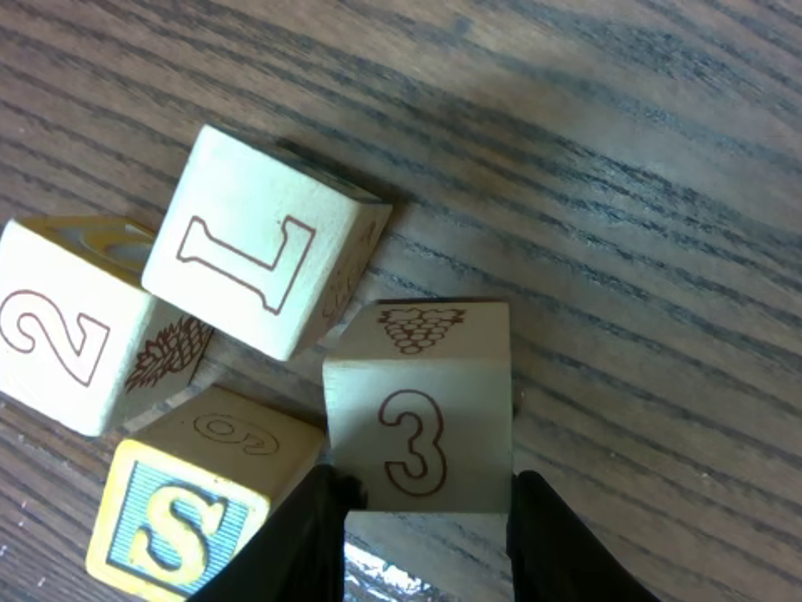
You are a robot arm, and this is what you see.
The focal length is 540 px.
TCP delta to the white cube at pixel 418,378 (mm; use signs: + is right and up and forward) = (-3, +26, -1)
in-plane offset from the tool axis to the yellow-faced cube at pixel 81,343 (mm; positive means right and up) = (-63, +25)
jaw tips to the yellow-faced cube at pixel 81,343 forward along the approach axis (mm) = 10
